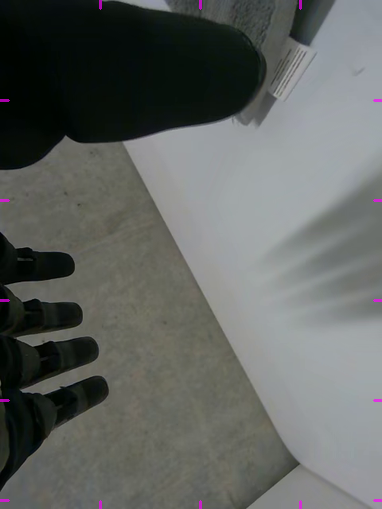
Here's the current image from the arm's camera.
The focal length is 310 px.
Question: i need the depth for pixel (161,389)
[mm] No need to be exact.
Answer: 592 millimeters.

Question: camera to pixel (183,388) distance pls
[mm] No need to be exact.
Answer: 600 millimeters.

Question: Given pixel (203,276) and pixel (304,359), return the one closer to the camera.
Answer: Pixel (304,359).

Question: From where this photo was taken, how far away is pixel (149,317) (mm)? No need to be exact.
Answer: 629 millimeters.

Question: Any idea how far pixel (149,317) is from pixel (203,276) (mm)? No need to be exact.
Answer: 136 millimeters.

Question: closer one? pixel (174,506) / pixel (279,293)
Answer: Pixel (279,293).

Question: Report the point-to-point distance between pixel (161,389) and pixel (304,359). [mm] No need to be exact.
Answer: 286 millimeters.

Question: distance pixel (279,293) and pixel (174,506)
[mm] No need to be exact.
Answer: 423 millimeters.

